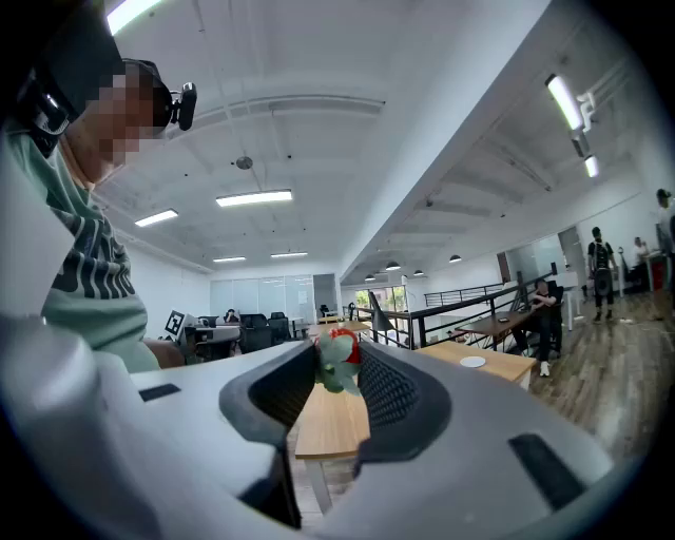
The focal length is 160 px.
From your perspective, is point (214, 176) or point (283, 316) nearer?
point (214, 176)

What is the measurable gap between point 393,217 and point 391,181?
42.6 centimetres

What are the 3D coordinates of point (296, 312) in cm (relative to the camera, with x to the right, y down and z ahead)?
(-152.5, 171.5, 564.8)

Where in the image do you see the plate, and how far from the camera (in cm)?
(474, 363), 66.3 cm

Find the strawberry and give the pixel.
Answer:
(341,357)

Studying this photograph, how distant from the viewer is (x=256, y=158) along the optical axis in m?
2.24

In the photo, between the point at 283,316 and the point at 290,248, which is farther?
the point at 290,248

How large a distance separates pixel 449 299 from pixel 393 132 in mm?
7708

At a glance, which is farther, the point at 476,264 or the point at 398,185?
the point at 476,264

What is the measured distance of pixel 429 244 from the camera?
263.31 inches

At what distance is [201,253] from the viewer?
445.6cm

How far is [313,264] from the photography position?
20.340 ft

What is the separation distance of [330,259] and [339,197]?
3009 millimetres

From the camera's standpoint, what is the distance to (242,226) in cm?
435.2

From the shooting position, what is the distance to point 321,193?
347.4cm

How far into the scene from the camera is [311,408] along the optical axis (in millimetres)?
567

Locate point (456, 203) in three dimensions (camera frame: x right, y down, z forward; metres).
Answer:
(3.640, -1.959, 4.045)

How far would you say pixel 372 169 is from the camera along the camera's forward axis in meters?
2.13

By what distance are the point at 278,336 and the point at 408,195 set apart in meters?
3.66
